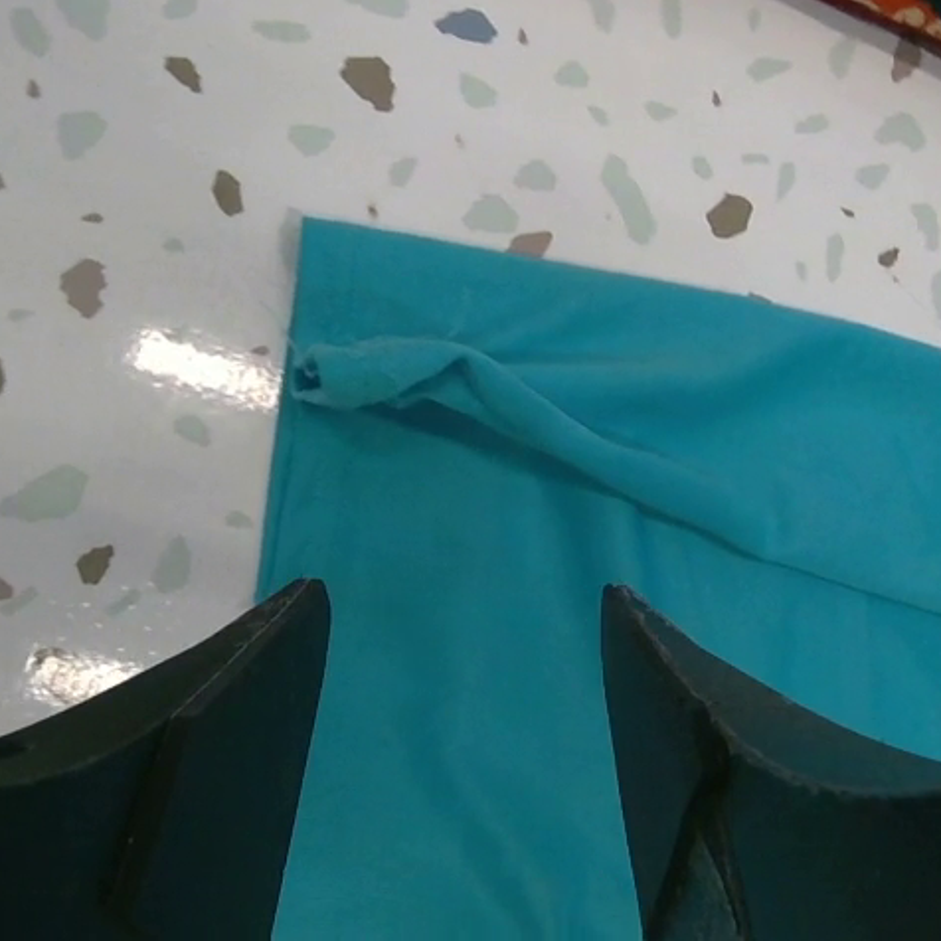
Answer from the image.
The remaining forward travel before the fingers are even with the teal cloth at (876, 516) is 92 millimetres.
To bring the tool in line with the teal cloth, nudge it right.
